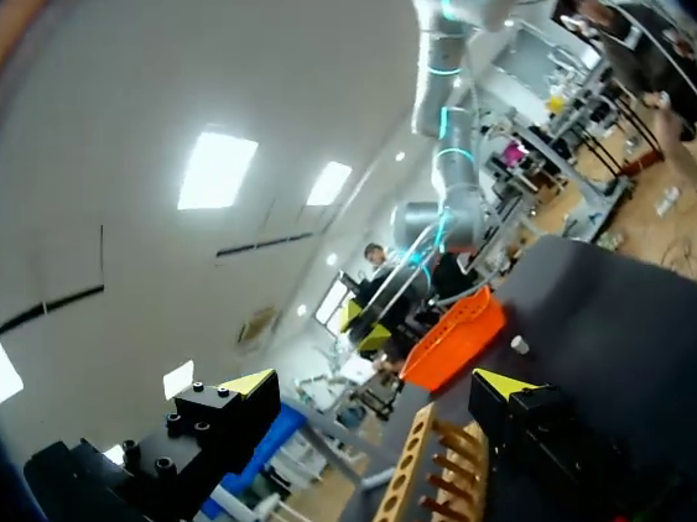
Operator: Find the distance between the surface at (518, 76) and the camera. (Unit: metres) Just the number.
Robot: 3.76
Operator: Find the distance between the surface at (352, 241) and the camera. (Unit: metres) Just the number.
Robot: 5.48
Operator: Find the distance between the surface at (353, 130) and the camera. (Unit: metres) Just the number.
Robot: 2.98
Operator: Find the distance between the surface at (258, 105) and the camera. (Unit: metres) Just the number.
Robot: 1.73
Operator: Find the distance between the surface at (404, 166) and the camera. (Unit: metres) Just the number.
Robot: 4.92
